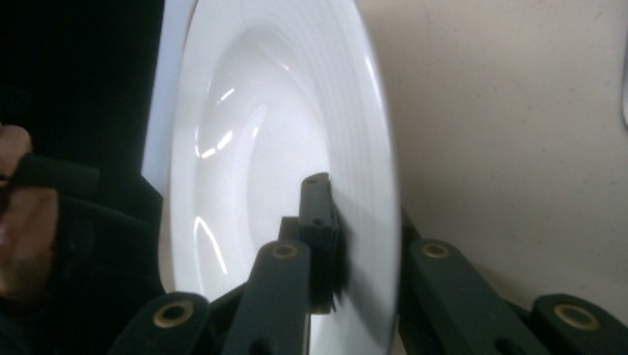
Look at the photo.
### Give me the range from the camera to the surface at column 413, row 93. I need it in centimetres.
The range from the camera to the surface at column 413, row 93 is 11.6cm.

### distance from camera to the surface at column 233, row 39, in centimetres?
The depth of the surface at column 233, row 39 is 16.7cm.

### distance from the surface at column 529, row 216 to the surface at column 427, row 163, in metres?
The straight-line distance between the surface at column 529, row 216 and the surface at column 427, row 163 is 0.035m.

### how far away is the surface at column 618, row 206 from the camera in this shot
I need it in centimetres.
The estimated depth of the surface at column 618, row 206 from the camera is 7.3cm.

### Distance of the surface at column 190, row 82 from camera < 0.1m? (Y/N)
N

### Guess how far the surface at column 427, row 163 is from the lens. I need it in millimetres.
The surface at column 427, row 163 has a depth from the camera of 112mm.

